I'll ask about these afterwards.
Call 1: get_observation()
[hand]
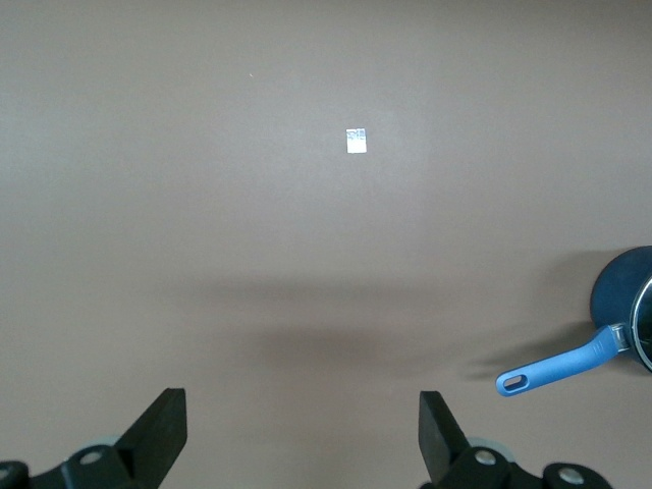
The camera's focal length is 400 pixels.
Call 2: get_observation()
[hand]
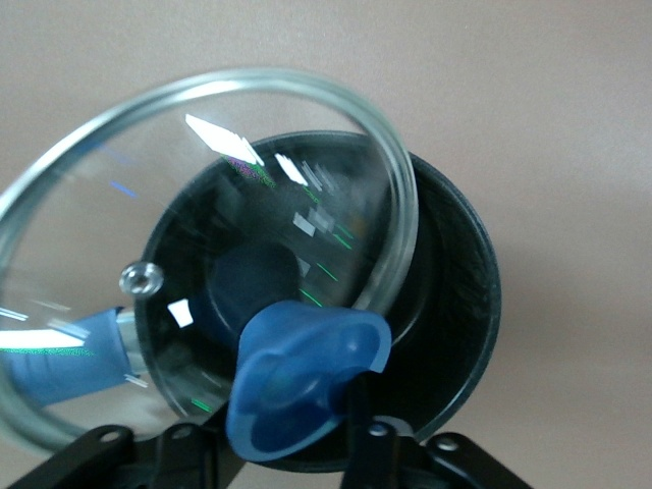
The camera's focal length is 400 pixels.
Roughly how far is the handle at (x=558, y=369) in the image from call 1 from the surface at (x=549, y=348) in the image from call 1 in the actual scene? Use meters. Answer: 0.114
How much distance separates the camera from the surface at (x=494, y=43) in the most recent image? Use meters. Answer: 0.227
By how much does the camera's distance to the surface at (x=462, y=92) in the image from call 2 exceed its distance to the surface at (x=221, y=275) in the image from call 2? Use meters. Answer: 0.055
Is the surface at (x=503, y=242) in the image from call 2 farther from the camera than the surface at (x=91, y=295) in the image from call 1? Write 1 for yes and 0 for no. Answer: 0
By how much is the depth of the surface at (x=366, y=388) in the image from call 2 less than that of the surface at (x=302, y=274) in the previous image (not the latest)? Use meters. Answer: 0.395
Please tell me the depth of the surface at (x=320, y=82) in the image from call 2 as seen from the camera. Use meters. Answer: 0.225
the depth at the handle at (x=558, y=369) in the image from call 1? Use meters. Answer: 0.448
